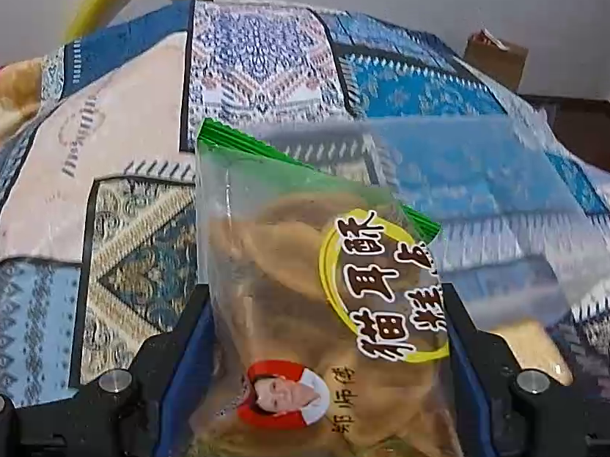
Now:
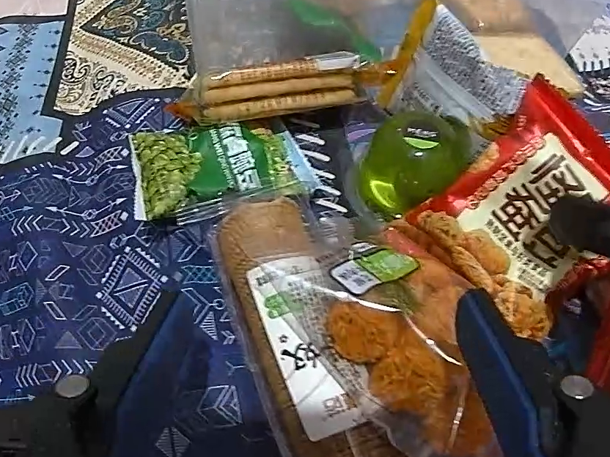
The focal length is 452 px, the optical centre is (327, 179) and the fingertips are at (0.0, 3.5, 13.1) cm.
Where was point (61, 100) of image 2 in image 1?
[85, 369]
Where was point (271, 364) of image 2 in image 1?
out of view
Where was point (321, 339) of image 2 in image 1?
out of view
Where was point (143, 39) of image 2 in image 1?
[159, 314]
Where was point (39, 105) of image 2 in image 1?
[66, 376]
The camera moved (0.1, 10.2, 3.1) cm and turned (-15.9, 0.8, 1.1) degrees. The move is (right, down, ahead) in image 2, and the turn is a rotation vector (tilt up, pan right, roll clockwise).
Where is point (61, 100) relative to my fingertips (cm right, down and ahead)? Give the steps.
In image 1: (85, 369)
Lens distortion: too large to triangulate
Depth ≈ 23.2 cm
Right of the camera ≈ -15.8 cm
Down from the camera ≈ -4.7 cm
From the fingertips = (right, down, depth) - fingertips = (-15.8, -4.7, 23.2) - (0.0, 3.5, 13.1) = (-15.8, -8.2, 10.1) cm
If I closed now, would that point be between the fingertips? no
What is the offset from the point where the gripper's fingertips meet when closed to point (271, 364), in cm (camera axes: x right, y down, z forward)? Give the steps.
In image 1: out of view, so can't triangulate
Depth ≈ 12.8 cm
Right of the camera ≈ -1.7 cm
Down from the camera ≈ 5.6 cm
From the fingertips = (right, down, depth) - fingertips = (-1.7, 5.6, 12.8) - (0.0, 3.5, 13.1) = (-1.7, 2.1, -0.3) cm
If I closed now, would that point be between the fingertips? no
